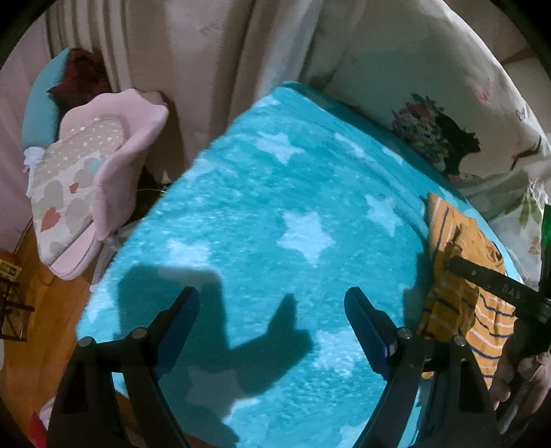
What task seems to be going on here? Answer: Making or tidying a bed
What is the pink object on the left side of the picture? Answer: A pink chair
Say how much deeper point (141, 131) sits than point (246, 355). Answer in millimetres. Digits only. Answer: 251
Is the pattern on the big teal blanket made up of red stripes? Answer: No, the teal blanket has pale stars on it.
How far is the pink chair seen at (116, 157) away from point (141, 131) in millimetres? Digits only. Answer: 100
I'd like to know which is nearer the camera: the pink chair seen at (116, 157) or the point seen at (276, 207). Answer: point seen at (276, 207)
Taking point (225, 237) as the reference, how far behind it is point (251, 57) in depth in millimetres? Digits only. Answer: 87
